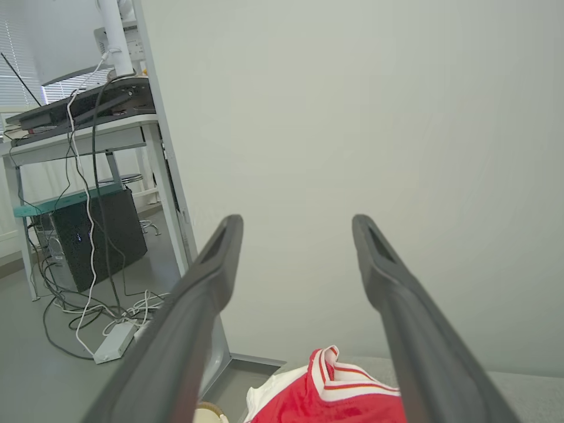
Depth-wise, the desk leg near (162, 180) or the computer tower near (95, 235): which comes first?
The desk leg
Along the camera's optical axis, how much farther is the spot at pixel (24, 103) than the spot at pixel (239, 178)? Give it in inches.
71.4 in
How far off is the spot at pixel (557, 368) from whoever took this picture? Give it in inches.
20.2 in
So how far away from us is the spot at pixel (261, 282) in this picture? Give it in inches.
30.2 in
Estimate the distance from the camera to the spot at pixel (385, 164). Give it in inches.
21.6 in
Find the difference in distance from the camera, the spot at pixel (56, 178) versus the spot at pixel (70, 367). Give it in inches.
47.2 in
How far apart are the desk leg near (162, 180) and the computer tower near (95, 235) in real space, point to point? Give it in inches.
44.3 in
